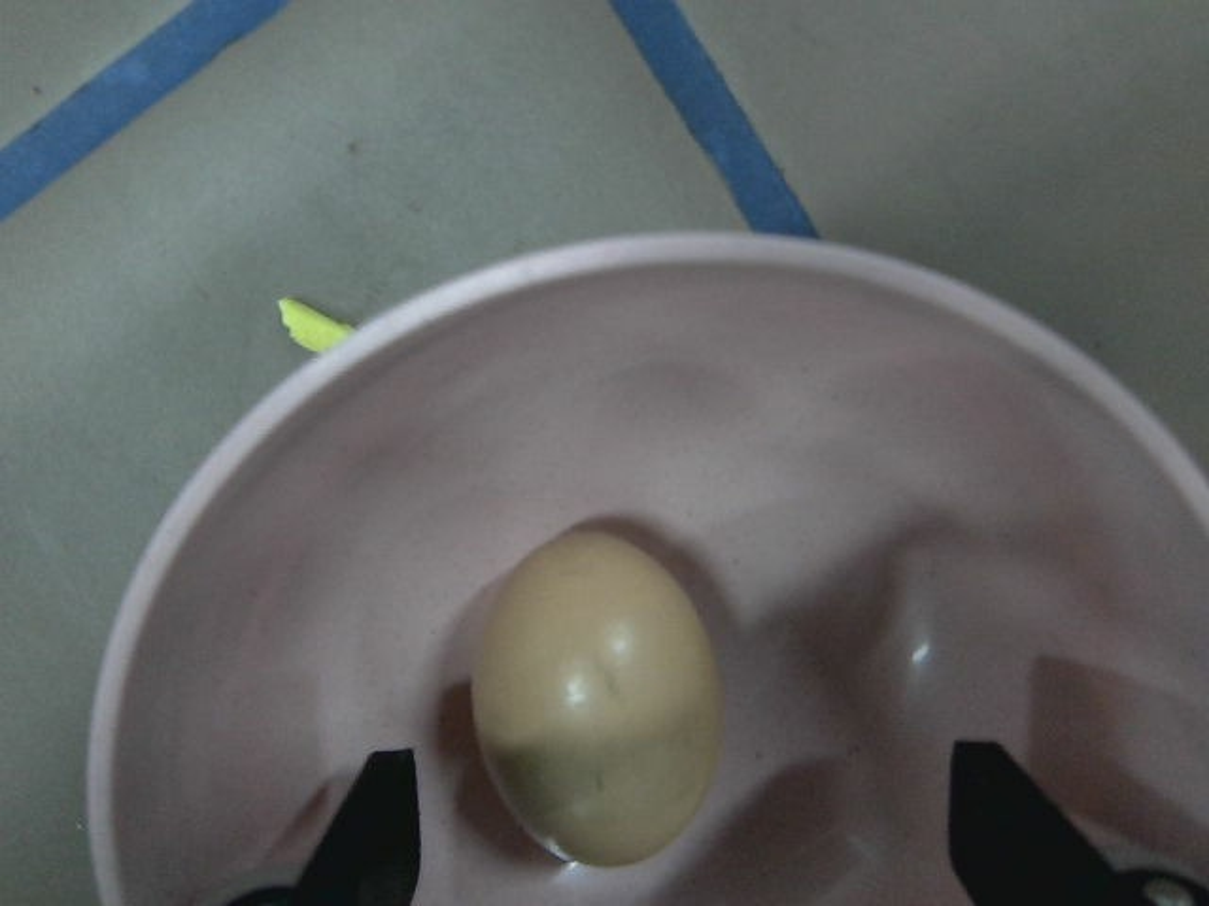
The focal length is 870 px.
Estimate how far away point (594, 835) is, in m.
0.14
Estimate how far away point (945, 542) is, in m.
0.15
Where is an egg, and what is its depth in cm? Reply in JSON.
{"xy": [594, 697], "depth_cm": 14.2}
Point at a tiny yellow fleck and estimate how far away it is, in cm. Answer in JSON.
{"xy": [312, 327], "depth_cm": 16.5}
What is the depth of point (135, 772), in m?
0.11
